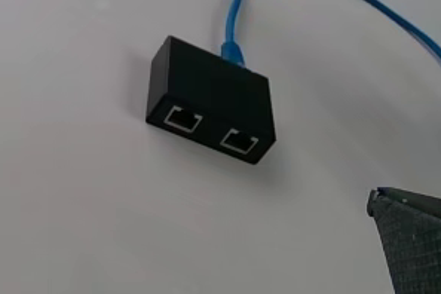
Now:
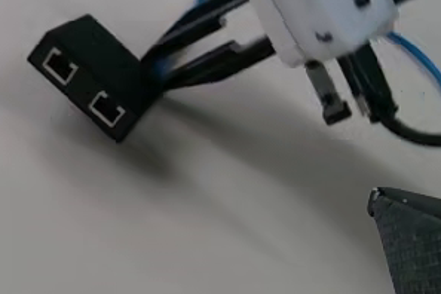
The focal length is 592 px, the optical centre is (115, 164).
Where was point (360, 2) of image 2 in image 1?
moved
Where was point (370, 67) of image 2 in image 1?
moved
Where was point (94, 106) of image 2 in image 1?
moved
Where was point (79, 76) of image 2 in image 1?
moved
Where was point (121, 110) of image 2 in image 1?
moved
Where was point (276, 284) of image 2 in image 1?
[295, 225]
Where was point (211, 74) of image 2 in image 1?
moved
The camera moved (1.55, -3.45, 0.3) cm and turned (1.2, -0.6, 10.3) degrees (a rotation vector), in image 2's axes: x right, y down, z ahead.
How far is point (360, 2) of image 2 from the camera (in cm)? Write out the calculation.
In image 1: it moved, so can't triangulate
Estimated depth ≈ 23.0 cm
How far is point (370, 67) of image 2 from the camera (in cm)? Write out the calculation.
In image 1: it moved, so can't triangulate
Estimated depth ≈ 25.2 cm
